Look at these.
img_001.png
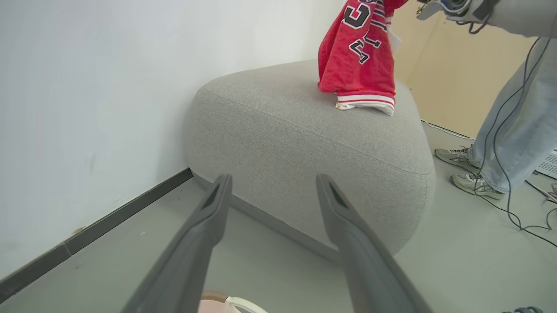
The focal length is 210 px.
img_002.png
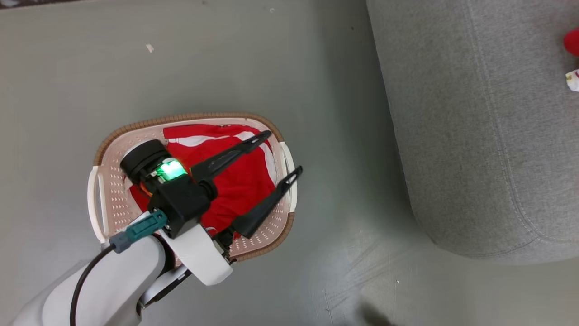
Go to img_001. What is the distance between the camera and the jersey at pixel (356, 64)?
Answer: 41.0 centimetres
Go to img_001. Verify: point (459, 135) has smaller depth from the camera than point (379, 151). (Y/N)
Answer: N
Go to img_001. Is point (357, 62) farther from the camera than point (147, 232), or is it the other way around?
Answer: Point (147, 232)
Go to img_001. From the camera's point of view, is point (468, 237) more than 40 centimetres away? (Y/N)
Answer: Y
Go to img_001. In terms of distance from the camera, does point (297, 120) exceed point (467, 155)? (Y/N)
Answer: N
